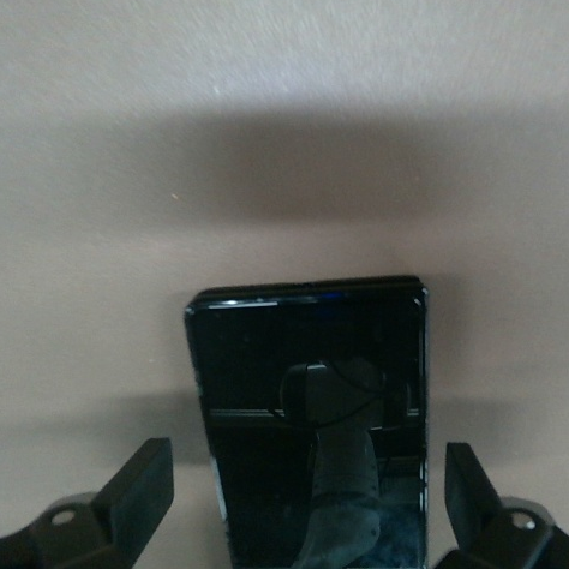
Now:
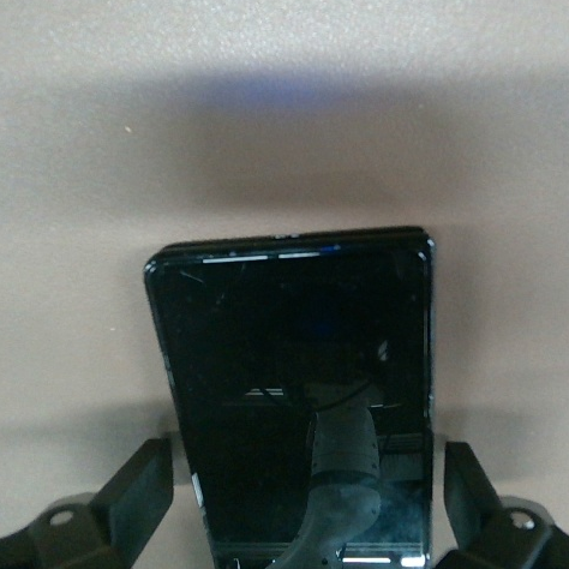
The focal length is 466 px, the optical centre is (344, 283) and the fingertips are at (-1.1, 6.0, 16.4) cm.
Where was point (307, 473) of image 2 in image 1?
[309, 494]
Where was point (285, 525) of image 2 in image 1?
[296, 538]
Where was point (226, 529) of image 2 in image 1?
[244, 537]
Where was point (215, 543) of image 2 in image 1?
[235, 551]
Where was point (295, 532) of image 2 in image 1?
[298, 552]
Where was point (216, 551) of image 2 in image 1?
[235, 559]
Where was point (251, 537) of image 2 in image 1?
[267, 546]
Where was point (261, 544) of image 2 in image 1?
[274, 557]
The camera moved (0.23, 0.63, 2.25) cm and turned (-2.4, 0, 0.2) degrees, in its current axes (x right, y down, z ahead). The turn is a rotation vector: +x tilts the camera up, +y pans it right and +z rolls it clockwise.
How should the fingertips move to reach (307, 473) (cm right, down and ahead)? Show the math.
Match in image 1: (309, 494)
Lens distortion: small
Corrected for the turn = (309, 494) rotated by (2.4, 0, -0.2) degrees = (310, 471)
Shift in x = 310 - 307 = 3 px, too small to triangulate
Depth by eye ≈ 13.6 cm
Right of the camera = (x - centre x) · depth / focal length = (307 - 344) · 13.6 / 466 = -1.1 cm
Down from the camera = (y - centre y) · depth / focal length = (473 - 283) · 13.6 / 466 = 5.5 cm
From the fingertips = (right, down, depth) - fingertips = (-1.1, 5.5, 13.6) - (-1.1, 6.0, 16.4) = (0.0, -0.5, -2.8) cm
Between the fingers? maybe
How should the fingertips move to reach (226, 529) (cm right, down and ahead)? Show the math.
Match in image 1: (244, 537)
Lens distortion: small
Corrected for the turn = (244, 537) rotated by (2.4, 0, -0.2) degrees = (247, 513)
Shift in x = 247 - 226 = 21 px
Pixels from centre = 247 - 344 = -97 px
Depth = (focal length · move right - pixels from centre · move ahead) / shift = (466 · 0.23 - (-97) · 2.25) / 21 = (107.18 - (-218.25)) / 21 = 325.43 / 21 = 15.5 cm
Right of the camera = (x - centre x) · depth / focal length = (226 - 344) · 15.5 / 466 = -3.9 cm
Down from the camera = (y - centre y) · depth / focal length = (529 - 283) · 15.5 / 466 = 8.2 cm
From the fingertips = (right, down, depth) - fingertips = (-3.9, 8.2, 15.5) - (-1.1, 6.0, 16.4) = (-2.8, 2.2, -0.9) cm
Between the fingers? no
